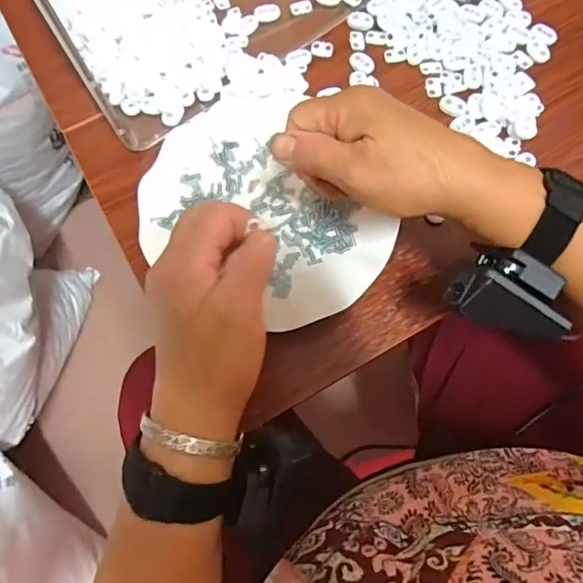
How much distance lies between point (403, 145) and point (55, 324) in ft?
2.400

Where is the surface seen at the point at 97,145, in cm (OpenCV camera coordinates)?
(-15.4, -11.6, 39.5)

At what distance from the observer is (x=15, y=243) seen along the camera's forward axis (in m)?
0.657

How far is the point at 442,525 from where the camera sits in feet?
0.816

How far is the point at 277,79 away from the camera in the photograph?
407 mm

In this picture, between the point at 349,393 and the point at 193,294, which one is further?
the point at 349,393

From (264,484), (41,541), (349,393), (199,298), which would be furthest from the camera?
(349,393)

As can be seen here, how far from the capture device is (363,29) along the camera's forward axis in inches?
16.88

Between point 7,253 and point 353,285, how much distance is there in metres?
0.507

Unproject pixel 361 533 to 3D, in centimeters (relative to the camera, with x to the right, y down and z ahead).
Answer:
(3.9, 13.6, 28.2)

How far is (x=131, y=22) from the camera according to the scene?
16.31 inches

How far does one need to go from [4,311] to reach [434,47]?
1.893 ft

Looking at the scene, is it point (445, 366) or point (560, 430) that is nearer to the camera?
point (560, 430)

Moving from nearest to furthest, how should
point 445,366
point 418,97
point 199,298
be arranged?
point 199,298 < point 418,97 < point 445,366

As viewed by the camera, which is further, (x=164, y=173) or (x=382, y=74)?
(x=382, y=74)

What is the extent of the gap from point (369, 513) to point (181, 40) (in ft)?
1.272

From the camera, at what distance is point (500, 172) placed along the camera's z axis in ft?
0.859

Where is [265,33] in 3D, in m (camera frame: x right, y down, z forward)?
(-0.022, -0.221, 0.427)

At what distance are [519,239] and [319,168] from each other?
0.115 metres

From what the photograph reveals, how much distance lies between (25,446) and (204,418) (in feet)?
2.135

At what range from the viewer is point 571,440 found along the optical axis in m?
0.415

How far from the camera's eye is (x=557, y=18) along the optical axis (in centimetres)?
43.2

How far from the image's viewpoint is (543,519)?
0.714 feet
